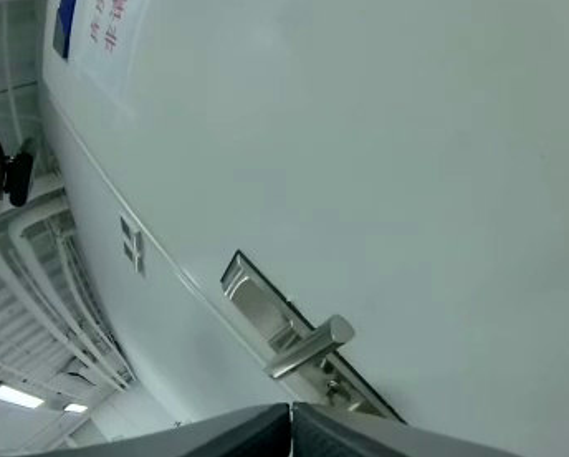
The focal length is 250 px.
Q1. Depth check: is the point at <331, 143> in front of the point at <482, 118> from the camera's point of view? (Y/N)
A1. N

Q2. Camera distance of the point at <111, 95> (cm)?
A2. The depth is 35.9 cm.

Q3. What distance is the point at <75, 285> from the camera at (cm)?
A3. It's about 124.6 cm away.

